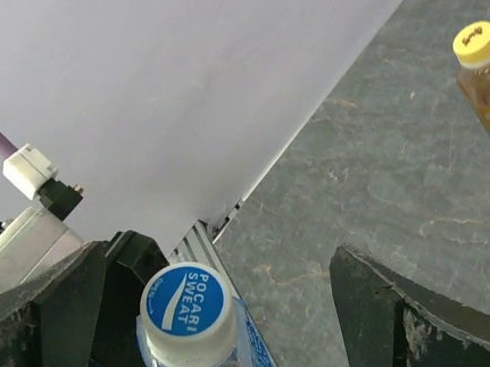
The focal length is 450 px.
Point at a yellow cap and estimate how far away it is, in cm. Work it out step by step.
Position in the image: (479, 43)
Edges: (465, 27), (489, 60)
Span in the image = sqrt((489 - 465)^2 + (60 - 27)^2) = 41 px
Actual span: about 3.1 cm
Depth = focal length * actual span / span in the image = 450 * 3.1 / 41 = 34.0 cm
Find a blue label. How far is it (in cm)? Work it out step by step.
Position in the image: (185, 295)
Edges: (159, 328), (212, 275)
Span in the image = sqrt((212 - 159)^2 + (328 - 275)^2) = 75 px
Actual span: about 2.3 cm
Depth = focal length * actual span / span in the image = 450 * 2.3 / 75 = 13.8 cm
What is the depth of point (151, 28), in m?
0.655
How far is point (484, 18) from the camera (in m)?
0.553
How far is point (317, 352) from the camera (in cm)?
53.0
